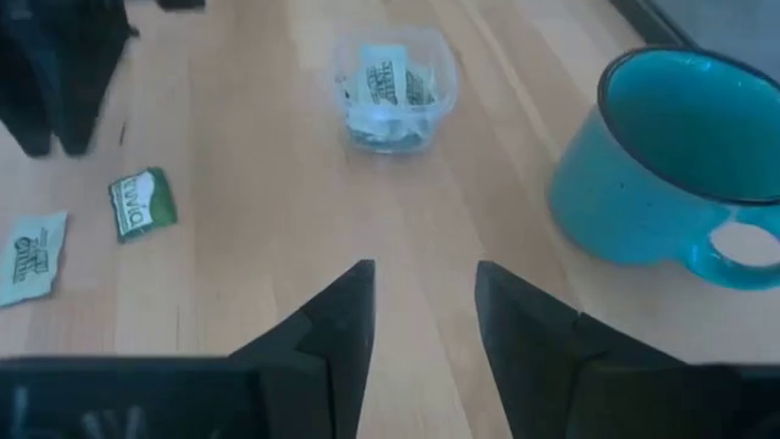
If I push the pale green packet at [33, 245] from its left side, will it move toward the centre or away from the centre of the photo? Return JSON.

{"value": "toward the centre"}

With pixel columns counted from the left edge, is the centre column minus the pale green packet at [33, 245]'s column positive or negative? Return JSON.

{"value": "positive"}

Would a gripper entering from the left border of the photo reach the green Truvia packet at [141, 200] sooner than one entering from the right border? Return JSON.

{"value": "yes"}

